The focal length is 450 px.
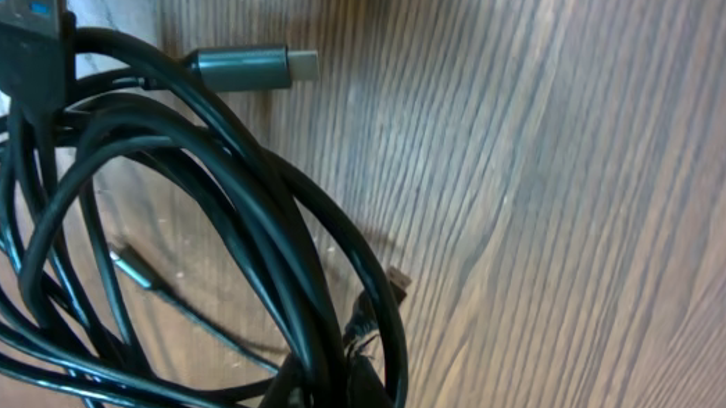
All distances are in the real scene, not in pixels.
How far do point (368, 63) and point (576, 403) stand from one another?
0.825ft

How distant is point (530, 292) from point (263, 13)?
0.631 ft

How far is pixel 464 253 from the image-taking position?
23.4 cm

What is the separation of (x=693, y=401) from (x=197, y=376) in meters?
0.315

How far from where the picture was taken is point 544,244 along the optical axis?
0.235 meters

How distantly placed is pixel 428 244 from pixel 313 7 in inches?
4.83

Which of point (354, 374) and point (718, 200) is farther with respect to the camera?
point (718, 200)

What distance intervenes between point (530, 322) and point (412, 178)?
0.116 meters

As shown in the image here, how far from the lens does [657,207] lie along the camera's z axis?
0.751ft

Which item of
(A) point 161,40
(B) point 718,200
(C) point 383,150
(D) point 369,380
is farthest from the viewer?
(B) point 718,200

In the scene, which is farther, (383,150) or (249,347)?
(249,347)

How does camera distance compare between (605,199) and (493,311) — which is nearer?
(605,199)

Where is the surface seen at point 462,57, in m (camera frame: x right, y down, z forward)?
(0.041, -0.060, 0.191)

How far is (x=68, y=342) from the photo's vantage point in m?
0.127

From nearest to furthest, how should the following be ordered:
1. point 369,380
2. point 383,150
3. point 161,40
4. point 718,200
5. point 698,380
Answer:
point 369,380 < point 161,40 < point 383,150 < point 718,200 < point 698,380

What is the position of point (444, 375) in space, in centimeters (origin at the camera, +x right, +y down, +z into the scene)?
(4.9, 10.4, 27.3)

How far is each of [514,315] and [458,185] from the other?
0.090 meters

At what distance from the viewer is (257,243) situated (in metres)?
0.088

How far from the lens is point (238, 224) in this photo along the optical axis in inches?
3.60

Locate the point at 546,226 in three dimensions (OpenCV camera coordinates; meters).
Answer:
(0.091, 0.012, 0.230)

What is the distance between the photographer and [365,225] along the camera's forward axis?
223mm

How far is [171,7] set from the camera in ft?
0.570

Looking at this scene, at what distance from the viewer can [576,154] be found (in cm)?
21.3
